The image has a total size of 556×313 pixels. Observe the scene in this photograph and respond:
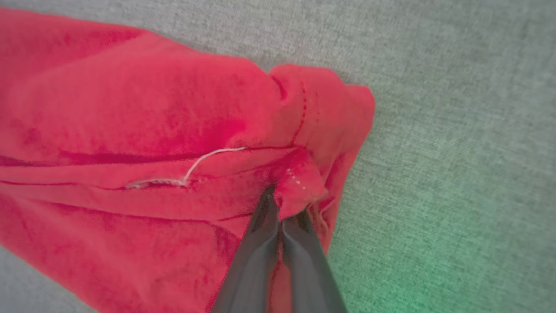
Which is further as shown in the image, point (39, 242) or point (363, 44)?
point (39, 242)

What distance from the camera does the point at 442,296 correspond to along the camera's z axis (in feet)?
0.29

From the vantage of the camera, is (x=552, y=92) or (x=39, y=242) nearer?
(x=552, y=92)

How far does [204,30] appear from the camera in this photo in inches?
4.10

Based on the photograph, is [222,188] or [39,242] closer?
[222,188]

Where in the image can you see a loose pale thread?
(206, 156)

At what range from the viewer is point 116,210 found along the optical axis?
0.348 ft

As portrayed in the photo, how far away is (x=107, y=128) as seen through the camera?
0.10m

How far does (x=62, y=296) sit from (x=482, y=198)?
0.20 m

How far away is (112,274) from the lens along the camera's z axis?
113 millimetres

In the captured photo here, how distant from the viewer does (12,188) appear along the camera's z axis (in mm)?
117

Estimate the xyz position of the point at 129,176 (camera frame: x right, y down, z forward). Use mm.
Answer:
(-59, 8, 99)

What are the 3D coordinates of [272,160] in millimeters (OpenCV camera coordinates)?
(-2, 1, 87)

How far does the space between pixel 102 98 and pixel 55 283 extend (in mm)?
106

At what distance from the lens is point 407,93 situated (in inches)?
3.48

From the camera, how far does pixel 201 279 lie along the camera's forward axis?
10.1 centimetres

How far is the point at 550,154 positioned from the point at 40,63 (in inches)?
8.31
